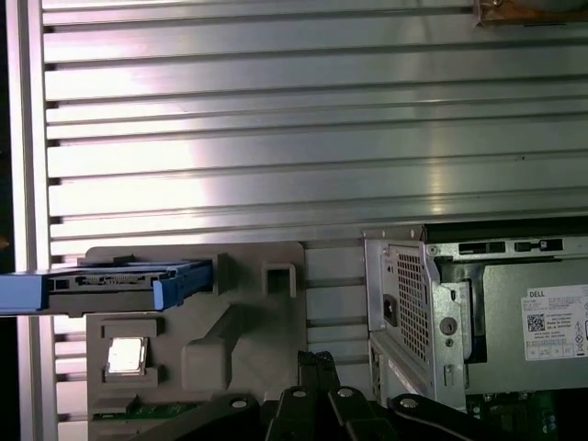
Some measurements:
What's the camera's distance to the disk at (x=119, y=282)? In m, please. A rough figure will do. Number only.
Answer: 0.21
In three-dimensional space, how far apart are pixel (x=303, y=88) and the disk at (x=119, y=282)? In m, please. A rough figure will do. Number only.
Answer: 0.26
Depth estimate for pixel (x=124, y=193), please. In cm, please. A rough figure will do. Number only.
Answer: 37
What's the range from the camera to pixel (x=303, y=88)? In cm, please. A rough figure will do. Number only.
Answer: 37
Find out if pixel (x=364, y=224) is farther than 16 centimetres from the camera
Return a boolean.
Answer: true
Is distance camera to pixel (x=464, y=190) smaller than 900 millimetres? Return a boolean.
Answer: true
